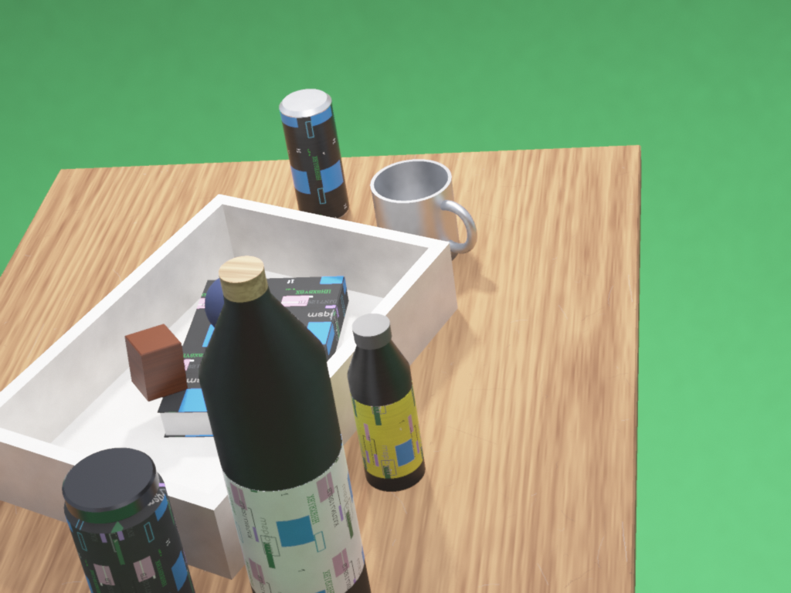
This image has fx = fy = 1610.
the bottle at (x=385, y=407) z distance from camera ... 4 feet
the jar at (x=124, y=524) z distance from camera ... 4 feet
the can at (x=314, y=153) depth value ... 5 feet
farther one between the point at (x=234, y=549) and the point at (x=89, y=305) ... The point at (x=89, y=305)
